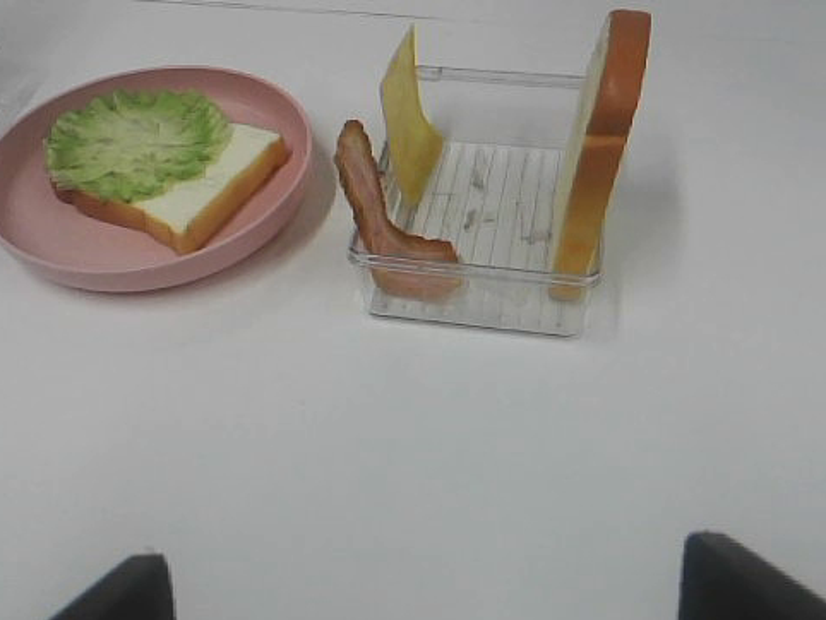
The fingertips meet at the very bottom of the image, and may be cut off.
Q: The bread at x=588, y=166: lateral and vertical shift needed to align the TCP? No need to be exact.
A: 91 mm to the right, 20 mm up
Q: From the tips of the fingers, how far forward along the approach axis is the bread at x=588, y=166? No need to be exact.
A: 324 mm
